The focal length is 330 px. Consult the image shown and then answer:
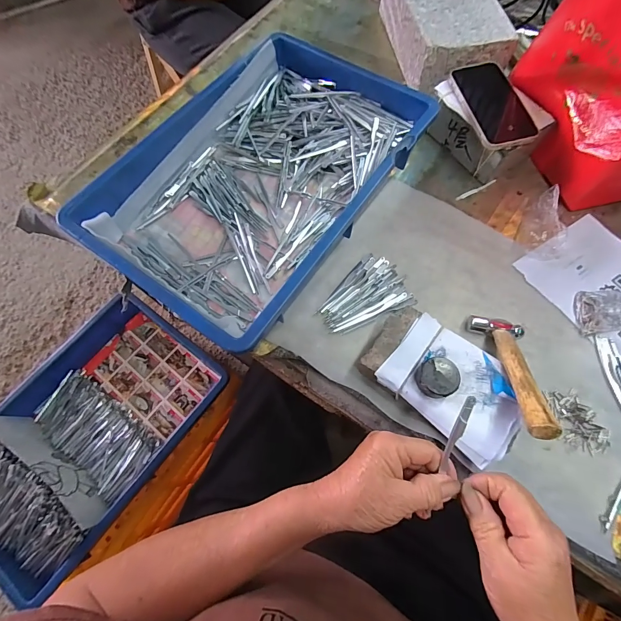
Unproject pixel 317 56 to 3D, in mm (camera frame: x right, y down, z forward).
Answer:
(11, -370, 487)

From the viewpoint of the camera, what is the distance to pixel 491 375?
1.127 ft

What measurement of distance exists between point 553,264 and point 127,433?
71.1 cm

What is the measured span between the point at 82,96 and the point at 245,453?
4.735 feet

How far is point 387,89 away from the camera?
0.467 m

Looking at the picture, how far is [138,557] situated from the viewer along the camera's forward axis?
24.7cm

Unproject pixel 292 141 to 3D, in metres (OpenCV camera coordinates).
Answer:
(-0.026, -0.249, 0.491)

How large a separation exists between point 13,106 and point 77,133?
26.0cm

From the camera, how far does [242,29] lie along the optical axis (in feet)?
2.000

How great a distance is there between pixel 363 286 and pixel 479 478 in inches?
9.36

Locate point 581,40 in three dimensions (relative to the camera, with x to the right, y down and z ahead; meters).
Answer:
(0.291, -0.290, 0.357)

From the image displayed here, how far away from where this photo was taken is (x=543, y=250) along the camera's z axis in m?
0.434

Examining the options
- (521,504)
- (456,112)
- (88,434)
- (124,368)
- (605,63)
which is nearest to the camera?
(521,504)

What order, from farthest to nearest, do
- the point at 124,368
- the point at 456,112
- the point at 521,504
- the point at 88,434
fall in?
the point at 124,368 → the point at 88,434 → the point at 456,112 → the point at 521,504

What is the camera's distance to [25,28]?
1.291 meters

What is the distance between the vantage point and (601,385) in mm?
380

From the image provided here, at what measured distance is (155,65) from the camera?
1034mm

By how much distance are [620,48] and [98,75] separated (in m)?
1.548

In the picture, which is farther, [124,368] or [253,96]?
[124,368]

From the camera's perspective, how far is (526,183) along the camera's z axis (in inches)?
19.18

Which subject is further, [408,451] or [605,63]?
[605,63]

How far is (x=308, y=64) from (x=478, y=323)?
44.6 cm

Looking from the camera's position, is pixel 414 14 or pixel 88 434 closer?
pixel 414 14
